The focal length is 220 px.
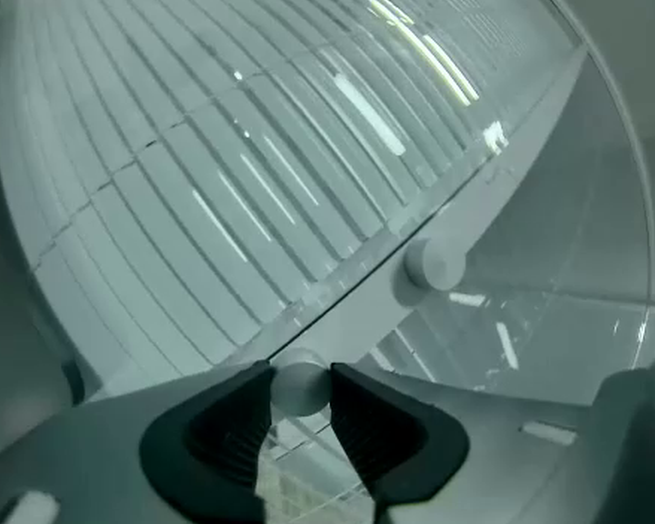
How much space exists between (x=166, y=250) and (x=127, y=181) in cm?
5.4

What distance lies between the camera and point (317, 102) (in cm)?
13.7

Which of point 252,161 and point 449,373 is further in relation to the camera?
point 449,373

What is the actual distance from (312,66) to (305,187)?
0.314ft

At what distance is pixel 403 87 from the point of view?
0.151 meters

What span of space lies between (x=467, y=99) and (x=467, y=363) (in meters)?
0.236

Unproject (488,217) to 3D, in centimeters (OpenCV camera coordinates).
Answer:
(10.8, -2.9, 13.5)

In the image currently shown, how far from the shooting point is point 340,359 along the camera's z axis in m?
0.110

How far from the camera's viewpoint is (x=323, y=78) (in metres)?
0.136

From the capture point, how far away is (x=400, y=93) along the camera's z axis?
0.496 ft

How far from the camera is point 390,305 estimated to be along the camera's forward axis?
0.117 m

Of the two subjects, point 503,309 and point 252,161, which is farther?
point 503,309

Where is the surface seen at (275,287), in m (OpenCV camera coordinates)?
(-0.032, 0.016, 0.135)

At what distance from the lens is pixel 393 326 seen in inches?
4.67

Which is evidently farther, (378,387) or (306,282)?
(306,282)

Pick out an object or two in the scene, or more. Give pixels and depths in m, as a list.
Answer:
- small white knob (300, 388): 0.104 m

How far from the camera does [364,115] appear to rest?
5.75 inches

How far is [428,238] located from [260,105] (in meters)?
0.135
